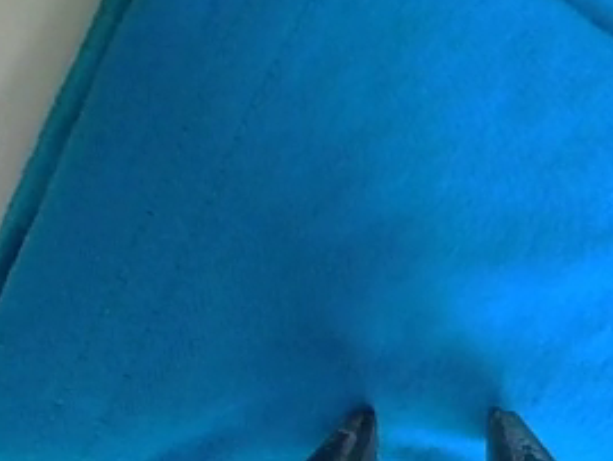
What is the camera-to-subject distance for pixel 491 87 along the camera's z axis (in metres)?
0.127

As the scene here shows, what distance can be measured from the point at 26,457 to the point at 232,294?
0.040 meters

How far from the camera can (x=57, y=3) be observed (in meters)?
0.122

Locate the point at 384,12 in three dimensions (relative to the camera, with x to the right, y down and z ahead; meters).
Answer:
(0.011, -0.029, 0.123)

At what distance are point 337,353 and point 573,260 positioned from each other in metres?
0.040

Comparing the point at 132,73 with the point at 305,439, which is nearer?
the point at 132,73

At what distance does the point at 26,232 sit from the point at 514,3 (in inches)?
2.93

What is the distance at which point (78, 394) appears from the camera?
135 millimetres

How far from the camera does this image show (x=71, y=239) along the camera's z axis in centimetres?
12.8

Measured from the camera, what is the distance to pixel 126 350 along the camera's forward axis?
13.4 cm

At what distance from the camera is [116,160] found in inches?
4.93

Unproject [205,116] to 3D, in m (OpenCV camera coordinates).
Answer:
(-0.013, -0.015, 0.125)

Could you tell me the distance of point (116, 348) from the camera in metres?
0.134

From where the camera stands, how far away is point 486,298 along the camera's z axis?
0.137m

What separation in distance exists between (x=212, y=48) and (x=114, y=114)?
0.61 inches

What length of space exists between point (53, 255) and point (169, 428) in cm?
3.1

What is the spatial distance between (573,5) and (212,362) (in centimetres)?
7.4

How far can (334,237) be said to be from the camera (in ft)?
0.434

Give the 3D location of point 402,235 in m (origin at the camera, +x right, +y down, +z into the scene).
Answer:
(0.015, 0.001, 0.133)
